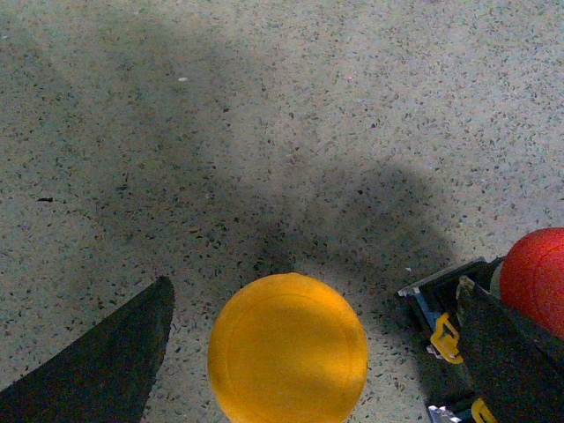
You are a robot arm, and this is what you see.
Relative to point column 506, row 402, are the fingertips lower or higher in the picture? higher
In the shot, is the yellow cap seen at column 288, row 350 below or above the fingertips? below
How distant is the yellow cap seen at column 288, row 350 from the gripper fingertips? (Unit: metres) 0.027
